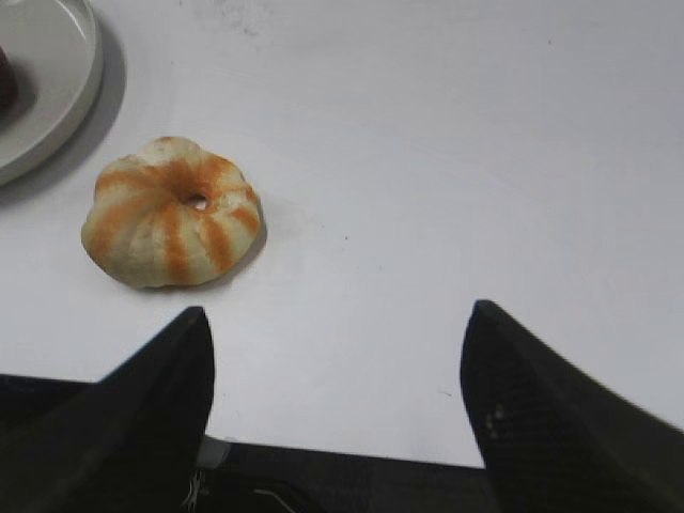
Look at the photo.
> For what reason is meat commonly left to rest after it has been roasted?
Resting allows the juices to redistribute, so that less is lost when the meat is carved.
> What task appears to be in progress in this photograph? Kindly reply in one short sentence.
The gripper appears to be working at a table, possibly to move a food-like item to or from a plate.
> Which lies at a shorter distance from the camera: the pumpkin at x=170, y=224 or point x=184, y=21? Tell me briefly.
The pumpkin at x=170, y=224, it seems.
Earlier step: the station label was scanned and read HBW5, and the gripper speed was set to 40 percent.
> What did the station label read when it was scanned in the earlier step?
It read HBW5.
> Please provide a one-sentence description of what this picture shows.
A dark two-fingered gripper is positioned over a white table on which there are a pale, ring-shaped object with orange stripes and, at the upper left, part of a light-coloured plate bearing something dark.
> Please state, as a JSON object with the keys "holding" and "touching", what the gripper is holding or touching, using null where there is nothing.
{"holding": null, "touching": null}
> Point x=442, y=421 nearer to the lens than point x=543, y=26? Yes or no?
yes
